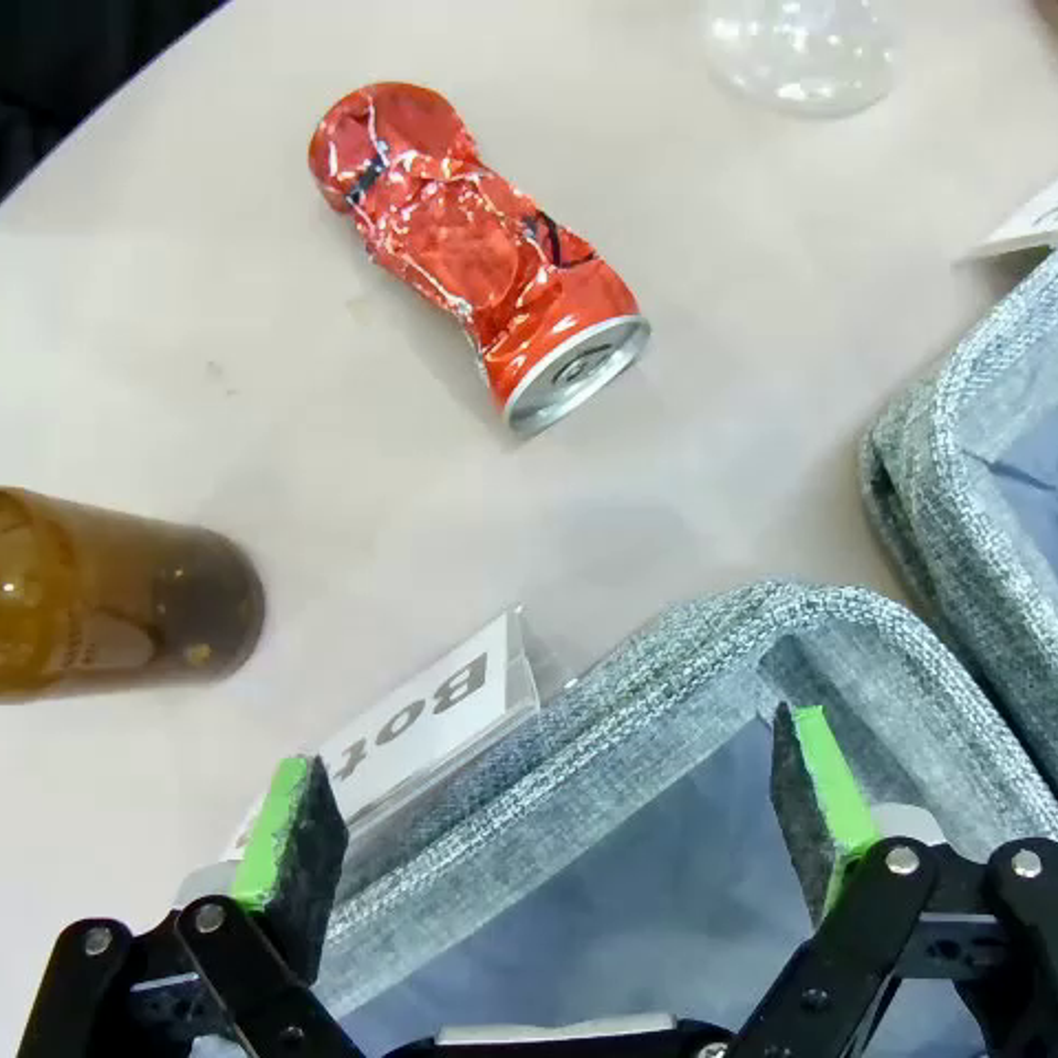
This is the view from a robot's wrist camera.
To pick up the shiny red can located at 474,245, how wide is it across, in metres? ~0.04 m
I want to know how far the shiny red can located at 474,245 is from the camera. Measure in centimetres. ~22 cm
